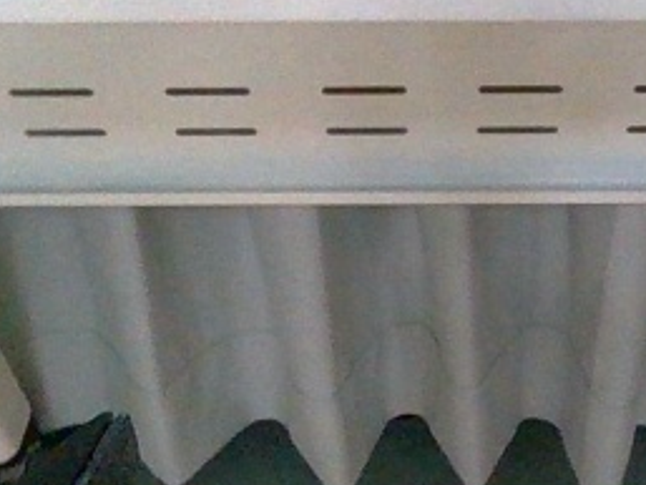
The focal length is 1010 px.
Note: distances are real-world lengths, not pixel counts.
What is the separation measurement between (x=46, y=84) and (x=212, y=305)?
0.865 feet

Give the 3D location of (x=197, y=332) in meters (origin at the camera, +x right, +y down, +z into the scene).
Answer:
(-0.094, 0.068, 0.783)

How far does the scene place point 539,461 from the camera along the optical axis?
80.8 cm

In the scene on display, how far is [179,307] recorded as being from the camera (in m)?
0.759

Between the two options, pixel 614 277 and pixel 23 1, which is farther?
pixel 614 277

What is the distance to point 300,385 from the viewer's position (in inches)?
30.01

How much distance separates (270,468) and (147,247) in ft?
0.822

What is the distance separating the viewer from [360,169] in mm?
583

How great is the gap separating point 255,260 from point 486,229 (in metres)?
0.187

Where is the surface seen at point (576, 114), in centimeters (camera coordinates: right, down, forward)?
(14.2, -7.2, 54.9)

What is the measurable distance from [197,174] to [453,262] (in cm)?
17.7

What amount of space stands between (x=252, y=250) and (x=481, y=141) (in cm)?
23.7

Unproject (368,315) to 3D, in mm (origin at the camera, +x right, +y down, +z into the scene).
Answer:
(35, 55, 761)

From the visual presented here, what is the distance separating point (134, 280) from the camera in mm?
715

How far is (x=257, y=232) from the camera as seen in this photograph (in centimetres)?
70.8

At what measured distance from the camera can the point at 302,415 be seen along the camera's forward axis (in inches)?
30.71

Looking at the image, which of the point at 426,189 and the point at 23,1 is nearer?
the point at 23,1

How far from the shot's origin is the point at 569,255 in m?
0.664

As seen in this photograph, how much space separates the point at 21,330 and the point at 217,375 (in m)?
0.150

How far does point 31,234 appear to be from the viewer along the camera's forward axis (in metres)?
0.724
